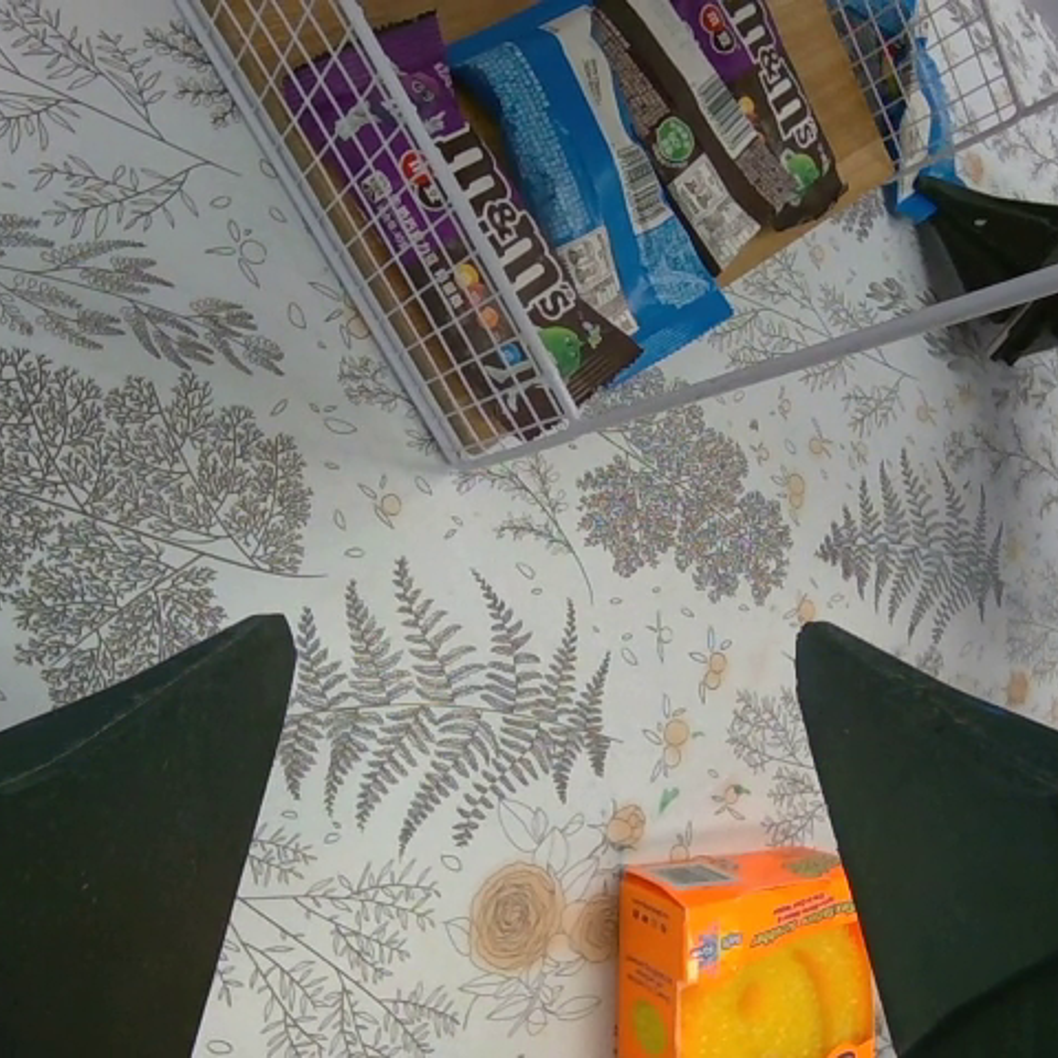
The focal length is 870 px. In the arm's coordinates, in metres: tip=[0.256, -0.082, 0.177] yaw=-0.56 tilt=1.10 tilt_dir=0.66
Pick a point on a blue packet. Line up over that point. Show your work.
Blue packet: pixel (534, 67)
Going straight down, the gripper lands at: (275, 636)
Error right in the picture ~ 0.065 m
Error up in the picture ~ 0.197 m
Picture right, in the arm's axes = (cos(yaw), sin(yaw)) = (cos(-0.56), sin(-0.56)) = (0.847, -0.531)
Picture up, in the arm's axes = (-sin(yaw), cos(yaw)) = (0.531, 0.847)
Move = error right * picture right + error up * picture up = 0.065 * (0.847, -0.531) + 0.197 * (0.531, 0.847) = (0.160, 0.132) m
Goal = tip + move = (0.256, -0.082) + (0.160, 0.132) = (0.416, 0.050) m
Length of the move = sqrt(0.160**2 + 0.132**2) = 0.207 m
Lined up before moving (within 0.02 m)? 0.207 >= 0.02, so no
